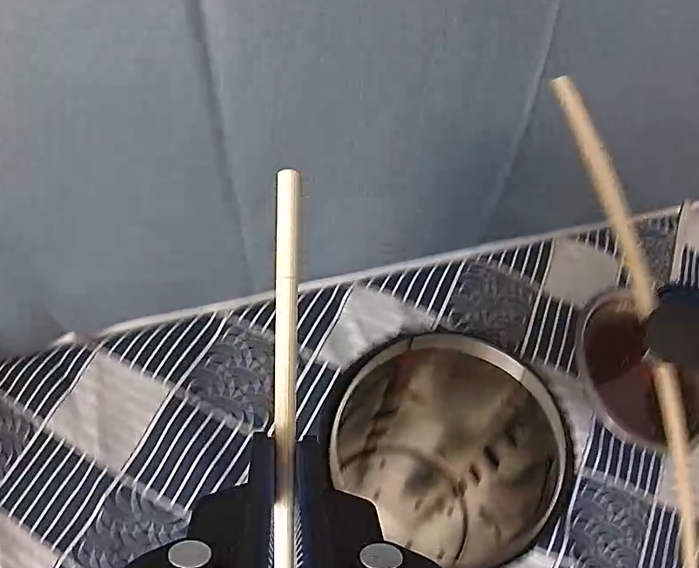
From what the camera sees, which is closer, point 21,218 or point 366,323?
point 21,218

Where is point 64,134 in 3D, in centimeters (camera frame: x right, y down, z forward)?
(-14.6, -8.2, 24.1)

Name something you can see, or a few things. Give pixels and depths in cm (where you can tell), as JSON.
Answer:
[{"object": "round steel container", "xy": [447, 449]}, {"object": "pale chopstick", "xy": [286, 318]}, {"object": "blue padded headboard", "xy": [195, 14], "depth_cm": 21.9}]

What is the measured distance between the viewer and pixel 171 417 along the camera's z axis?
0.353 metres

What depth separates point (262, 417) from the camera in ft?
1.186

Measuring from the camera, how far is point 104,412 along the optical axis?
347 millimetres

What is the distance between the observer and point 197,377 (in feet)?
1.224

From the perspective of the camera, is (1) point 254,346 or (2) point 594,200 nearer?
(1) point 254,346

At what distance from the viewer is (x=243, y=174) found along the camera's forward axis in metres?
0.316

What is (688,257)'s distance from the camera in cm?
50.4

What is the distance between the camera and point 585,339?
406 mm

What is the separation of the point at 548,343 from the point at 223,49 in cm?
33.6

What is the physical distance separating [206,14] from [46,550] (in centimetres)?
34.3

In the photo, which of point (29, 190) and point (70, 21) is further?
point (29, 190)

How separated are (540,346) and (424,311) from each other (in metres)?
0.103

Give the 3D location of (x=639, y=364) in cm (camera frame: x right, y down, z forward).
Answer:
(24.9, 6.2, 40.2)

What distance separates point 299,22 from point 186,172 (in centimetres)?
11.2

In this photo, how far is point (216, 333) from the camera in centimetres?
39.5
